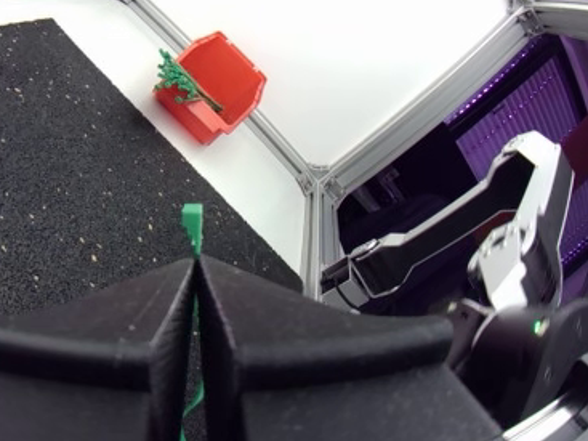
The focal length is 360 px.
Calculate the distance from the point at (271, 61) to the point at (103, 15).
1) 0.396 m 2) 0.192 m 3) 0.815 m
1) 0.396 m
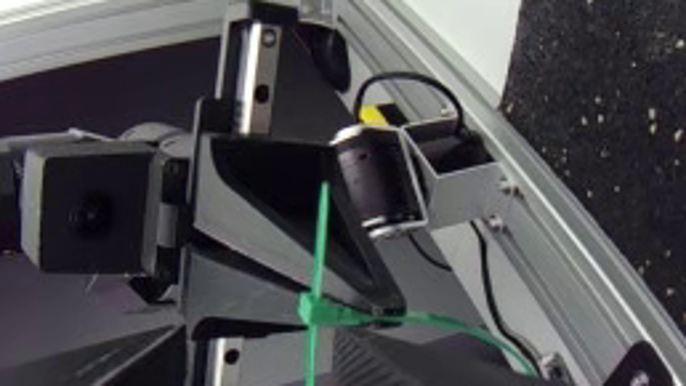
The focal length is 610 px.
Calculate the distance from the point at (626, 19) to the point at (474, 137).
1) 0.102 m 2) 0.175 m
2) 0.175 m
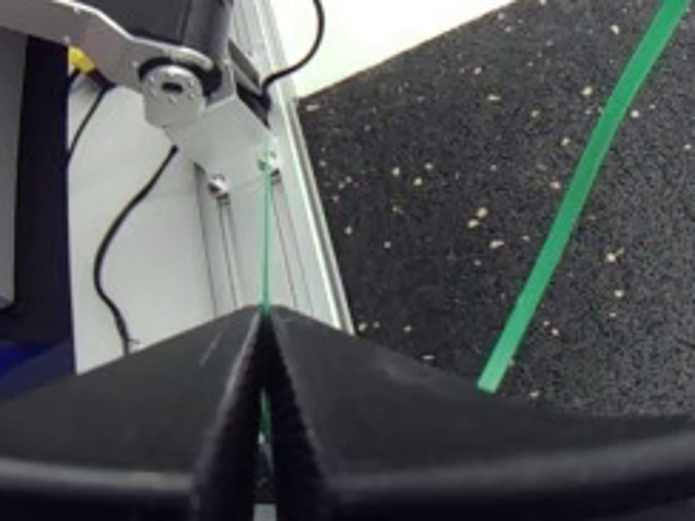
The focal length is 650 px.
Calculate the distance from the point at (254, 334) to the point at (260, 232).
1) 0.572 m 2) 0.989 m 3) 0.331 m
3) 0.331 m
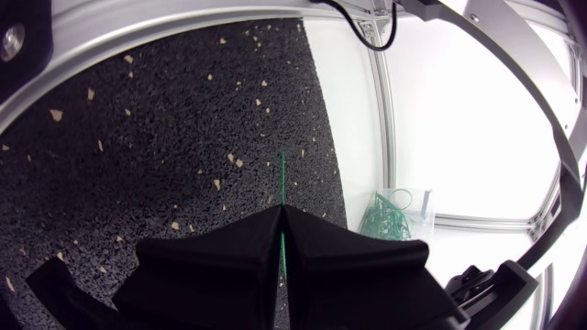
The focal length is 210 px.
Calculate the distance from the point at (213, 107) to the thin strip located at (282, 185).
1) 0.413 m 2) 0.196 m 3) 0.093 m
3) 0.093 m
